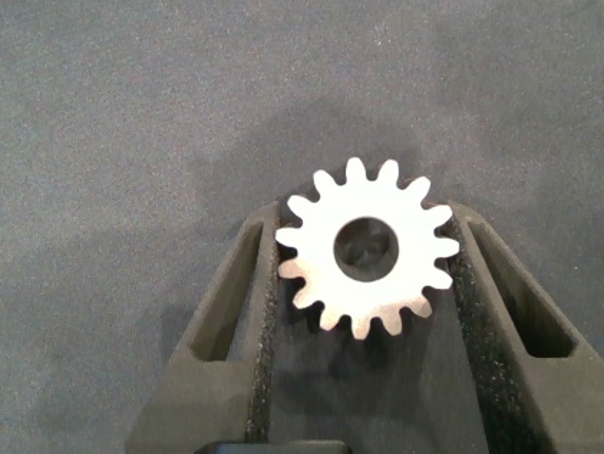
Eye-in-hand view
**Say the depth of the spot at pixel (207, 46). [meters]**
About 0.131 metres.

**What's the distance from my viewpoint to the spot at pixel (76, 29)? [meters]**
About 0.134 metres.

**How far off is the spot at pixel (141, 16) from the spot at pixel (218, 243)? [meters]**
About 0.067 metres.

**Given 0.09 metres, is the spot at pixel (158, 256) nearer the camera than that?**
No.

**The spot at pixel (207, 46) to the spot at pixel (158, 256), how far? [meters]**
About 0.061 metres.

**Please estimate how far the spot at pixel (76, 29) lies from the spot at pixel (504, 35). [meters]**
About 0.118 metres.

**Work out how far the spot at pixel (141, 16) is from the camera's viewpoint. [meters]**
About 0.132 metres.

